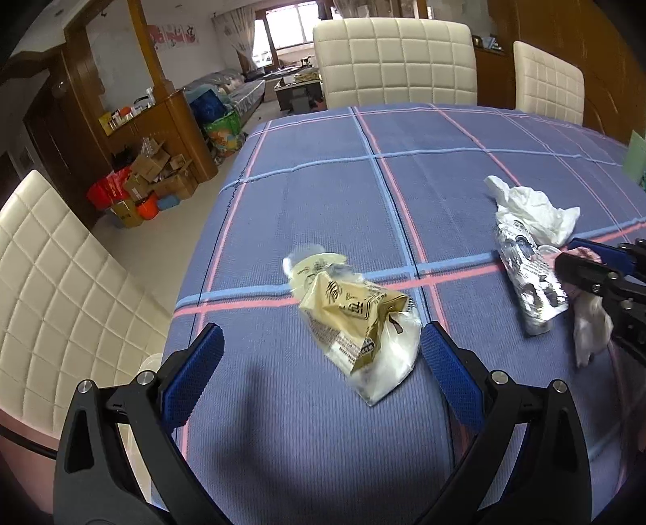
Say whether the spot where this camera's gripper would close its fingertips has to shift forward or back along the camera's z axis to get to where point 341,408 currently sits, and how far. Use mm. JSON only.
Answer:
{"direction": "back", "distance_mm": 18}

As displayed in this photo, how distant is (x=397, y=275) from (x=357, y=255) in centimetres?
3.3

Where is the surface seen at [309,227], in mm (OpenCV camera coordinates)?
(-10, -26, 203)

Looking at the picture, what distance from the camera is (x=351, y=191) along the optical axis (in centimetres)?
22.5

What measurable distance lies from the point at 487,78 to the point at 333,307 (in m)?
0.783

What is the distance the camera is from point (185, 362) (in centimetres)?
7.6

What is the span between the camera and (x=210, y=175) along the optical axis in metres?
1.988

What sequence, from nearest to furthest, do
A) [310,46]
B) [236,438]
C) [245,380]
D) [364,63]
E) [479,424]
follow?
[479,424] < [236,438] < [245,380] < [364,63] < [310,46]

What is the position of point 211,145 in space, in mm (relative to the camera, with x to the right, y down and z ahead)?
(-1085, -1122, 2088)

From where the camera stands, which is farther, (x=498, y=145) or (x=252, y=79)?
(x=252, y=79)

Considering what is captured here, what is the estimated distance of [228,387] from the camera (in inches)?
5.05

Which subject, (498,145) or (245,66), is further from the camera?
(245,66)

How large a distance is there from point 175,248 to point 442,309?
5.604 ft

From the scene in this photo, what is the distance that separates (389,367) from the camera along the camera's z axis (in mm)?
110

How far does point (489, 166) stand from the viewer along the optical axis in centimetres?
22.3

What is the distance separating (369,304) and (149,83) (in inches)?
94.15

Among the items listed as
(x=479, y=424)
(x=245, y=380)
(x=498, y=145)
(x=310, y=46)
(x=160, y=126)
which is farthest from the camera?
(x=310, y=46)

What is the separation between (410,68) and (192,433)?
69.1 centimetres

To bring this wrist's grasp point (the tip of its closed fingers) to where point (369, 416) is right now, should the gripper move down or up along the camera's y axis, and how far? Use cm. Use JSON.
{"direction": "down", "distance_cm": 4.5}

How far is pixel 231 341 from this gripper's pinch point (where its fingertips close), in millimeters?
63

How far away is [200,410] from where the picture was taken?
0.390 ft

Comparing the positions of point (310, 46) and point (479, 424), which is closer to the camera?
point (479, 424)

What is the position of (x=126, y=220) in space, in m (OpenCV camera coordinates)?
(-1.808, -0.362, 1.769)

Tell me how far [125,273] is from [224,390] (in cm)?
44.1

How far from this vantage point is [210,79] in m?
3.133

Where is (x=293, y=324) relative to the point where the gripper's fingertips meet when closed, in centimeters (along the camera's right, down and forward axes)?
(-1.8, 0.5, 1.9)

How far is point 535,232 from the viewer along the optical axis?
13.7 centimetres
